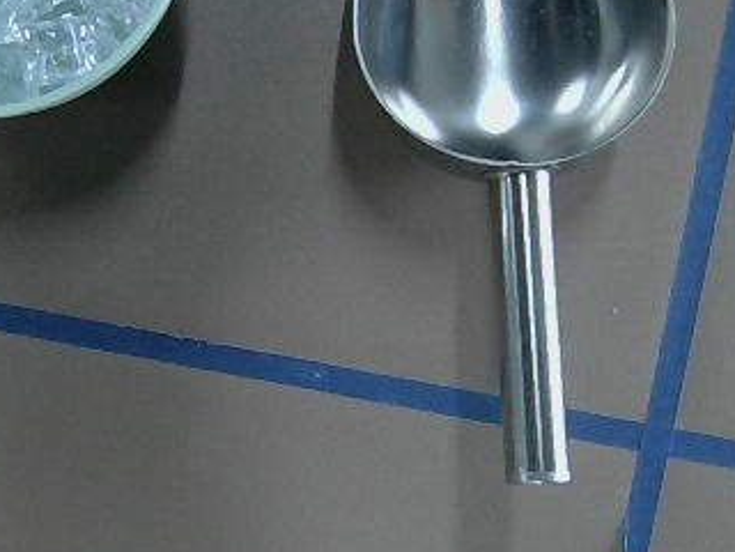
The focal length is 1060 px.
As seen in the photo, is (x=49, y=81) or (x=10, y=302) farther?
(x=10, y=302)

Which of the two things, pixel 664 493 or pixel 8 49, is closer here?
pixel 8 49

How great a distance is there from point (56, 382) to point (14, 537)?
0.185 feet

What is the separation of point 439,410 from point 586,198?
89mm

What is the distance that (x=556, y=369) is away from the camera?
0.323m

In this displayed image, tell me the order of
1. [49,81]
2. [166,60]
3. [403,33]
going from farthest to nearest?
[166,60]
[403,33]
[49,81]

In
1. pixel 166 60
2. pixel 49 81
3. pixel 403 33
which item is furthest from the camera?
pixel 166 60

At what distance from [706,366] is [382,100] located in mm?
148

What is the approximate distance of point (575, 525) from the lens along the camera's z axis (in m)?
0.372

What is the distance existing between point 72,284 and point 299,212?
8.3 cm

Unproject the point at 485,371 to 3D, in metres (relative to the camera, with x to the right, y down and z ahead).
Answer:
(0.041, 0.033, 0.373)

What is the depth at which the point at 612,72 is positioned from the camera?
348 millimetres

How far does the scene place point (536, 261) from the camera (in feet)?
1.072

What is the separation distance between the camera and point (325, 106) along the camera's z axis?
374 mm

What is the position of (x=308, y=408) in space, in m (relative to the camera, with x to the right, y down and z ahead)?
(-0.020, 0.046, 0.368)

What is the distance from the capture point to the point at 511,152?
339 mm

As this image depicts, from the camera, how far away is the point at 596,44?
1.154 ft

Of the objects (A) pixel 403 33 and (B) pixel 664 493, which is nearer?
(A) pixel 403 33

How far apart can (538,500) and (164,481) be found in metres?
0.131

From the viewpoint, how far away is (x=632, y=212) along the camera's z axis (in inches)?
14.91

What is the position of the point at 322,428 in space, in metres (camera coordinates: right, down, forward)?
(-0.016, 0.053, 0.368)

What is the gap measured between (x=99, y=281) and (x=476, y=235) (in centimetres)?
13.2

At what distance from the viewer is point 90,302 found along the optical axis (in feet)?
1.198
